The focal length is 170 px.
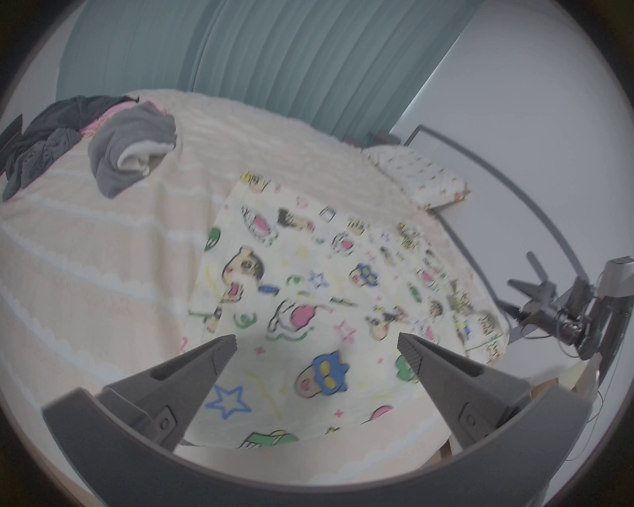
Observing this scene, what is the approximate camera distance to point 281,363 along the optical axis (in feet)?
0.387

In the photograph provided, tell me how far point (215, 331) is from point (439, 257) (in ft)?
1.808

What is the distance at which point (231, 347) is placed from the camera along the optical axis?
0.282 ft

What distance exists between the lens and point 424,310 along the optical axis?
0.271 m

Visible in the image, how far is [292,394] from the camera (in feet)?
0.354

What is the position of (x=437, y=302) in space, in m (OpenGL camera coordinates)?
(0.250, -0.100, -0.299)

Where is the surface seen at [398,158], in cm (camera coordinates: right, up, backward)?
(52.6, 60.6, -93.8)

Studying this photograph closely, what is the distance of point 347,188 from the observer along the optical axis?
462 mm

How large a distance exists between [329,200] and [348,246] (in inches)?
5.31

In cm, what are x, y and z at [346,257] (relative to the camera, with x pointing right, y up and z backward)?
(4.7, -0.6, -26.1)

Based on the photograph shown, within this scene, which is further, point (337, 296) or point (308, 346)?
point (337, 296)

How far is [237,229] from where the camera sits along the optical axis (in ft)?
0.641

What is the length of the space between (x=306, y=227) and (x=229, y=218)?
0.369 ft

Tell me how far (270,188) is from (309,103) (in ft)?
4.351

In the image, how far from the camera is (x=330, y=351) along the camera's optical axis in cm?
14.6

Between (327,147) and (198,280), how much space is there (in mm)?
828

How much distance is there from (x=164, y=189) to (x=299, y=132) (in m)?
0.764

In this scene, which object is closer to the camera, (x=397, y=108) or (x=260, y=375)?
(x=260, y=375)

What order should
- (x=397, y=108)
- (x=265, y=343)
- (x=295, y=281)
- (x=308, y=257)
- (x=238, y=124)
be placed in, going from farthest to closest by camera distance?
(x=397, y=108) → (x=238, y=124) → (x=308, y=257) → (x=295, y=281) → (x=265, y=343)

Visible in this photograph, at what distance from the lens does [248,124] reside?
0.510 m

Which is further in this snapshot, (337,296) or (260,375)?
(337,296)

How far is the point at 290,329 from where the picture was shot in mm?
144

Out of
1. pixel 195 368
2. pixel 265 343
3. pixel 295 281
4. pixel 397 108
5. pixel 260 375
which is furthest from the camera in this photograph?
pixel 397 108
